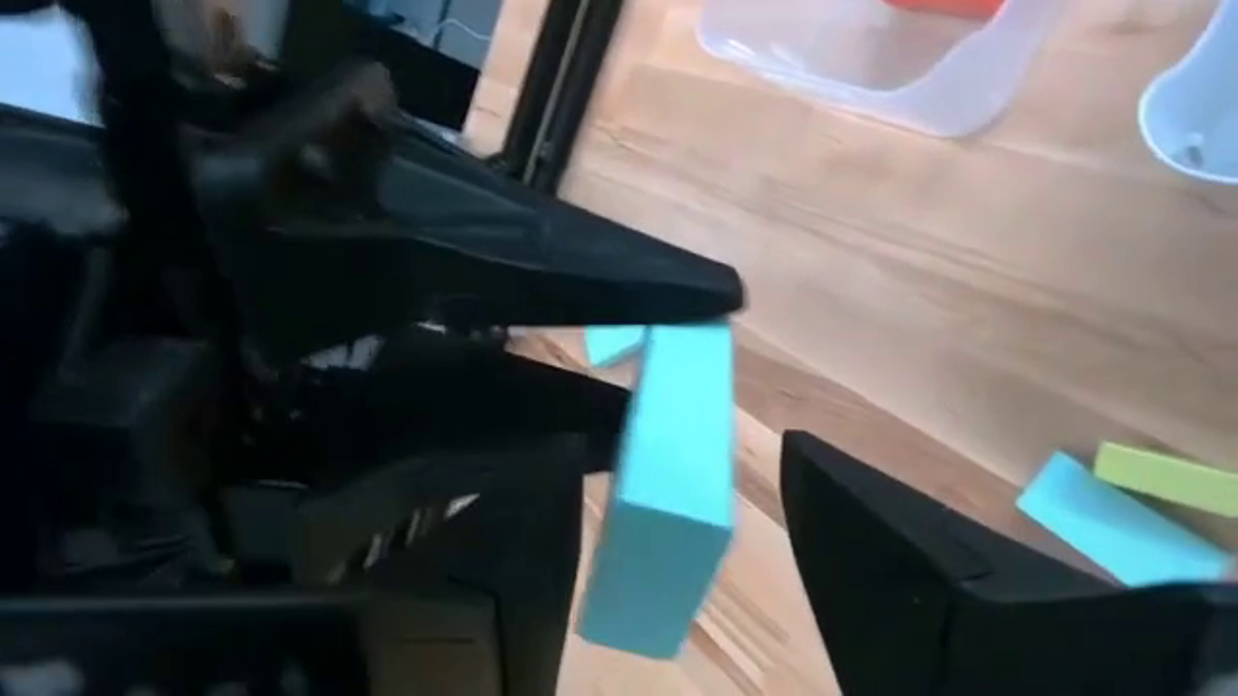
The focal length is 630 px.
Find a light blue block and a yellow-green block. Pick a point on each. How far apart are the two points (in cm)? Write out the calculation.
Light blue block: at (1115, 530), depth ≈ 23.7 cm
Yellow-green block: at (1167, 476), depth ≈ 21.6 cm
Offset in the image plane ≈ 2.5 cm
Depth offset = 23.7 − 21.6 = 2.1 cm
Straight-line distance = √(offset in the image plane² + depth offset²) = √(2.5² + 2.1²) = 3.3 cm
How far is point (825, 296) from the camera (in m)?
0.349
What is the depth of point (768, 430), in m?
0.366
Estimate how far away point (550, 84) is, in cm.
53.4
